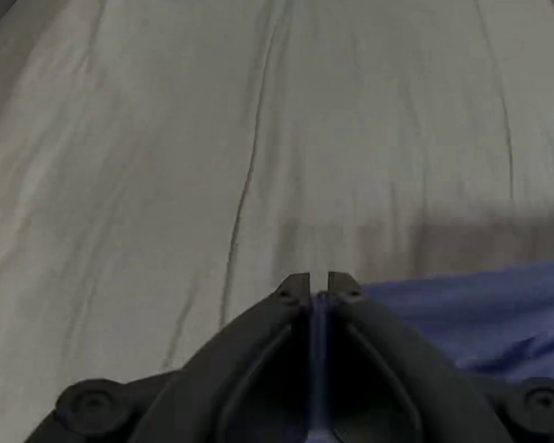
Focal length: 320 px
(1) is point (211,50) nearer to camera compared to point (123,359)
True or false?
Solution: false
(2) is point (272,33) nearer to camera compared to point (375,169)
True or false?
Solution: false
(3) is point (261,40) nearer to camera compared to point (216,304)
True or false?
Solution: false
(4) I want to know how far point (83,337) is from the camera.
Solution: ~230 millimeters
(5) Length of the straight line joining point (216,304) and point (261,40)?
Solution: ~270 millimeters
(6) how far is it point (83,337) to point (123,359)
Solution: ~41 millimeters
